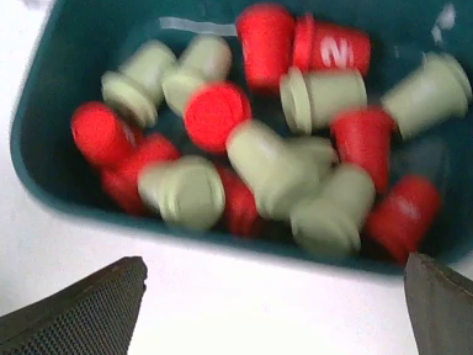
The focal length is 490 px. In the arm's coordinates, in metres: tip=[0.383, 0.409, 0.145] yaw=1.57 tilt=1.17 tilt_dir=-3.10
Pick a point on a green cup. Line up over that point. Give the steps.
Green cup: at (315, 97)
Spot straight below the gripper: (290, 309)
Error right in the image ≈ 0.019 m
Error up in the image ≈ 0.111 m
Image right, in the arm's axes = (cos(yaw), sin(yaw)) = (cos(1.57), sin(1.57)) = (0.001, 1.000)
Image up, in the arm's axes = (-sin(yaw), cos(yaw)) = (-1.000, 0.001)
Move = error right × image right + error up × image up = 0.019 × (0.001, 1.000) + 0.111 × (-1.000, 0.001) = (-0.111, 0.019) m
New position = tip + move = (0.383, 0.409) + (-0.111, 0.019) = (0.272, 0.428) m
Length of the move = √((-0.111)² + 0.019²) = 0.113 m
Lined up already (within 0.02 m)? 0.113 ≥ 0.02, so no
